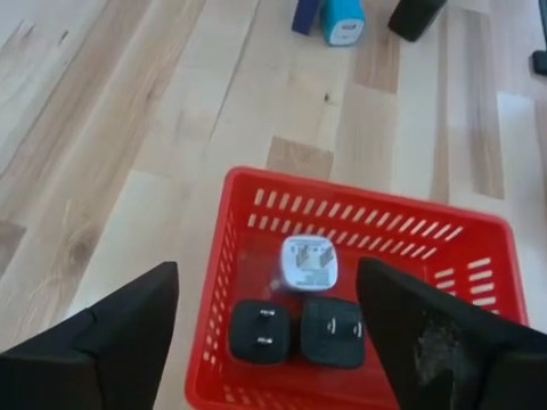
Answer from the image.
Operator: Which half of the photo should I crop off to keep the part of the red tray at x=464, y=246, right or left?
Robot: Left.
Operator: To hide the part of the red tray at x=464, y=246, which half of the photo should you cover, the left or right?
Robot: Right.
